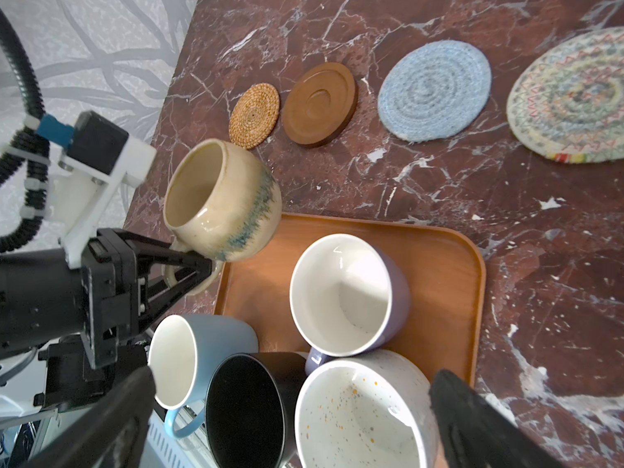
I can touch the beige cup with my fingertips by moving 5.0 cm left, 0.3 cm up and 14.2 cm forward.
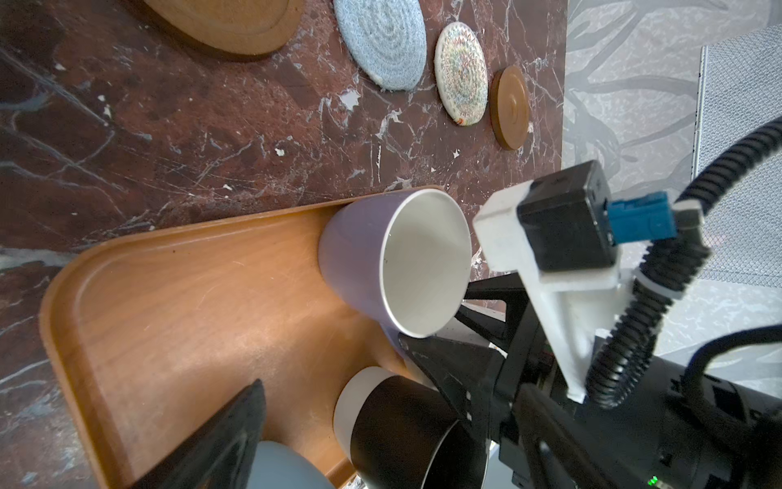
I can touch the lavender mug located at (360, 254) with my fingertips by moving 1.5 cm left, 0.9 cm up and 8.2 cm forward.
